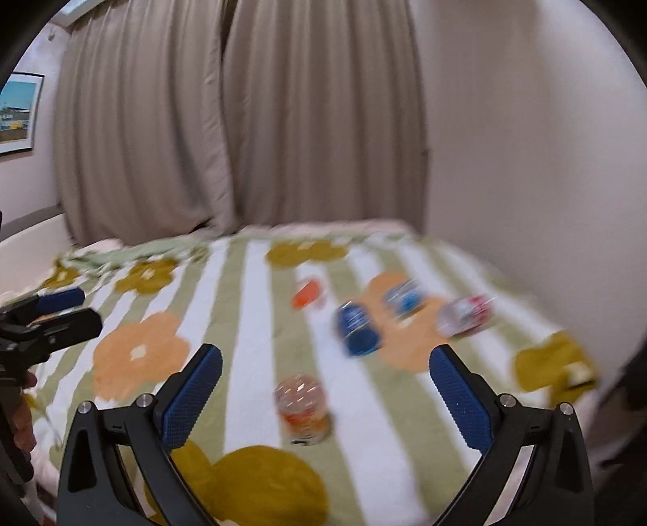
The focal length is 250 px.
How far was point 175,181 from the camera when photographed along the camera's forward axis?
89.5 centimetres

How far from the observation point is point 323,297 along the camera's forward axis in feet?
1.794

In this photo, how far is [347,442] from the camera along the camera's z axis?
249mm

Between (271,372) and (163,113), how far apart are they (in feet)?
3.735

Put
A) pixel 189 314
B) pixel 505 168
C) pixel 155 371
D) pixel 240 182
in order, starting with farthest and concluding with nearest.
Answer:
pixel 240 182, pixel 505 168, pixel 189 314, pixel 155 371

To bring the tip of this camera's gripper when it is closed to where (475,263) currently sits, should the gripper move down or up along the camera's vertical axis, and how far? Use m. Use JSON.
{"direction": "up", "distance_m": 0.074}

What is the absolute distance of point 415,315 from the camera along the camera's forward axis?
461 millimetres

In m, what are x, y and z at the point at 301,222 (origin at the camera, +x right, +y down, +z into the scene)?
(-0.111, -0.267, 1.209)

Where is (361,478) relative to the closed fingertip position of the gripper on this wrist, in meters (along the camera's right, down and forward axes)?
(0.040, 0.183, 0.075)

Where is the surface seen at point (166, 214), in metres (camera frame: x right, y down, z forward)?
(-0.735, -0.291, 0.965)

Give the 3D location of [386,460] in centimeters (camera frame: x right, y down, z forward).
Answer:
(7.1, 20.9, 22.0)

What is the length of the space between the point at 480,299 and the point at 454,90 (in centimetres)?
91.7

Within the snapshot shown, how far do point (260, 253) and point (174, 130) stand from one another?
0.741 meters

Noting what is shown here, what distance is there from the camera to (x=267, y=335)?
1.475 feet

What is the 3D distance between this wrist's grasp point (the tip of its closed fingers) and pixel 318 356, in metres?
0.287

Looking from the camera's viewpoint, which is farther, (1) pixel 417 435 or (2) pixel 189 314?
(2) pixel 189 314

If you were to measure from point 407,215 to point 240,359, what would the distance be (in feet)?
3.700

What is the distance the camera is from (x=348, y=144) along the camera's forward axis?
106.3 cm

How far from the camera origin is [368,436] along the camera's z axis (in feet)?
0.829

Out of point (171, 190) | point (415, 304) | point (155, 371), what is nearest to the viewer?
point (155, 371)

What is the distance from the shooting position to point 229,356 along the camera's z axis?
395 mm

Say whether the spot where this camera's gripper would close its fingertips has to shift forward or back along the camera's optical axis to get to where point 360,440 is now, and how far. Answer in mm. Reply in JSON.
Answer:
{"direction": "forward", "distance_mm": 120}

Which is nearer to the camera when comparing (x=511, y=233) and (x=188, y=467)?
(x=188, y=467)

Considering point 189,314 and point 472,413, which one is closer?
point 472,413

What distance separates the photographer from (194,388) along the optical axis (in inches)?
3.11

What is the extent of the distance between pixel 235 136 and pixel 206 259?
24.46 inches

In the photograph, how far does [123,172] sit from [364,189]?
49.38 inches
